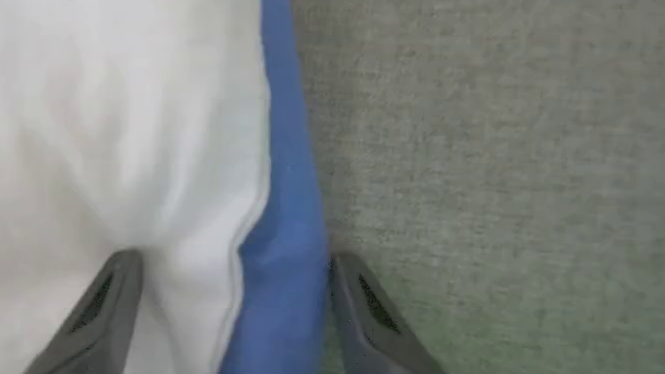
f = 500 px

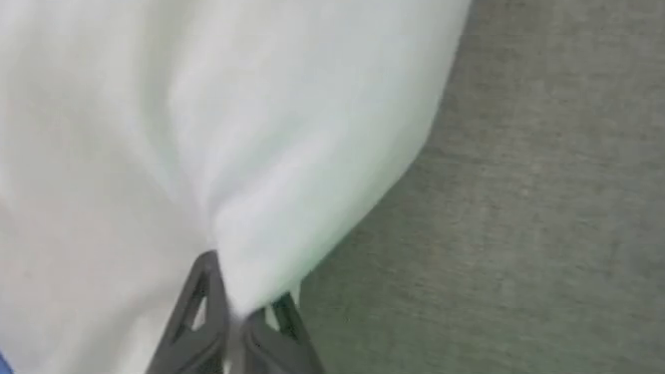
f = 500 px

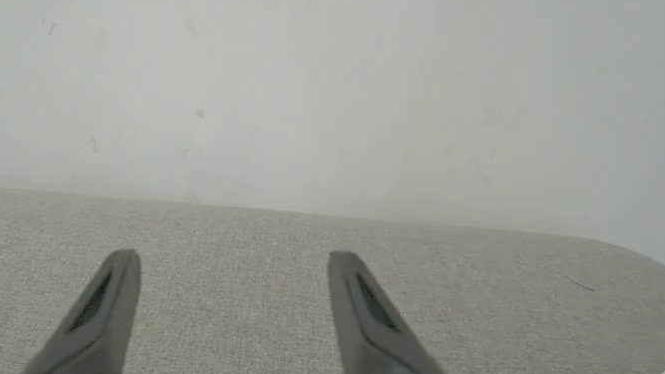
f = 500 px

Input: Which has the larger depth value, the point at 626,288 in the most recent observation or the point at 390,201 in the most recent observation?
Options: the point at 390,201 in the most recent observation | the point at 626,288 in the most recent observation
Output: the point at 390,201 in the most recent observation
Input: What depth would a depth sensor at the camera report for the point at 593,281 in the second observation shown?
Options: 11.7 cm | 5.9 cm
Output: 11.7 cm
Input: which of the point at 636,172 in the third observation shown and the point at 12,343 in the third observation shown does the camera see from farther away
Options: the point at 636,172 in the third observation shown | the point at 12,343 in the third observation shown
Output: the point at 636,172 in the third observation shown
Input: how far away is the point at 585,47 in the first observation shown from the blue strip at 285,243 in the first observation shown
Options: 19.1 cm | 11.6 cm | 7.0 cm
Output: 7.0 cm
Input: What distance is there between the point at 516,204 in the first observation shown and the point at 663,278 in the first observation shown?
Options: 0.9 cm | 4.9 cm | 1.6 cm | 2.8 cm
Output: 2.8 cm
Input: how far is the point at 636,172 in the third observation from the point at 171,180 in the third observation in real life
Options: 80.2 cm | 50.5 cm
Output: 50.5 cm
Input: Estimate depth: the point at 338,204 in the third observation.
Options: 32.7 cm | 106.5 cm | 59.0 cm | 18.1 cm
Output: 59.0 cm
